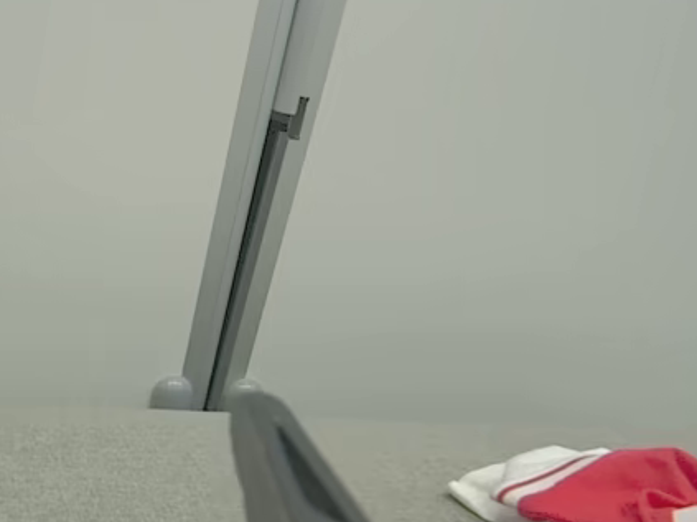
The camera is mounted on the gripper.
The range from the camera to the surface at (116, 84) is 62 cm.
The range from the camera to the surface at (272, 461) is 9 cm.
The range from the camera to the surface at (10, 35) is 58 cm.
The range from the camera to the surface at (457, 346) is 85 cm.
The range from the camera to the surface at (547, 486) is 37 cm.
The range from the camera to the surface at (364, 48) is 70 cm.
